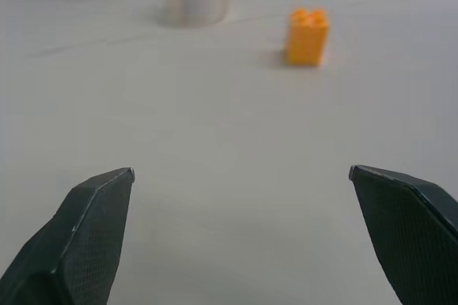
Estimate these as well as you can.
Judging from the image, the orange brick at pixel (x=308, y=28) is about 5 centimetres long.
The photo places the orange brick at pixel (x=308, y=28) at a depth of 26 centimetres.
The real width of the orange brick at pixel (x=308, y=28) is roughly 3 centimetres.
